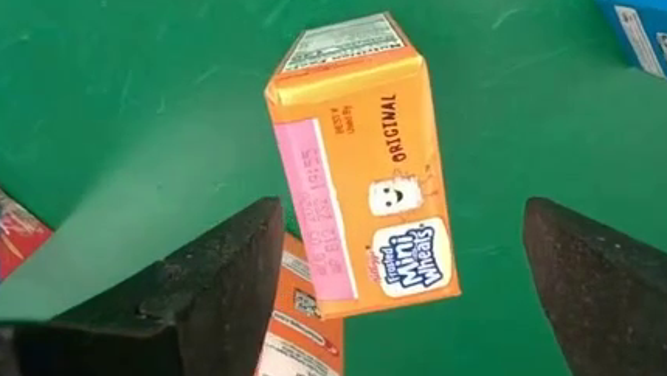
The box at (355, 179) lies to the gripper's left.
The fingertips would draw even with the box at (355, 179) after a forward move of 2.4 cm.
